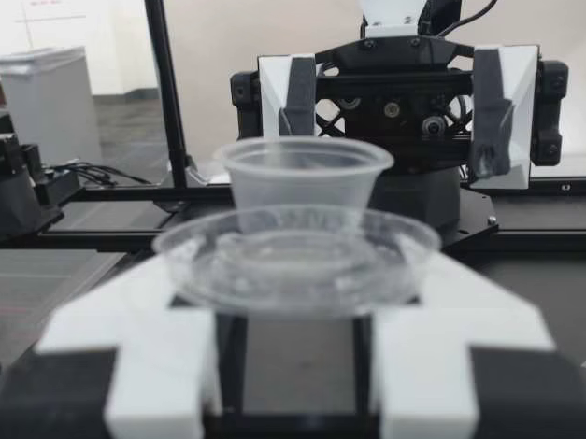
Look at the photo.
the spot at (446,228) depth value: 601 mm
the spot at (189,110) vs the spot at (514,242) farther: the spot at (189,110)
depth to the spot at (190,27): 854 mm
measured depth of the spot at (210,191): 846 mm
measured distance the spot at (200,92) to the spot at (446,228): 454 mm
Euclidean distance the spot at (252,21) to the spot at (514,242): 480 mm
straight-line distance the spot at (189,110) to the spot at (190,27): 119 mm
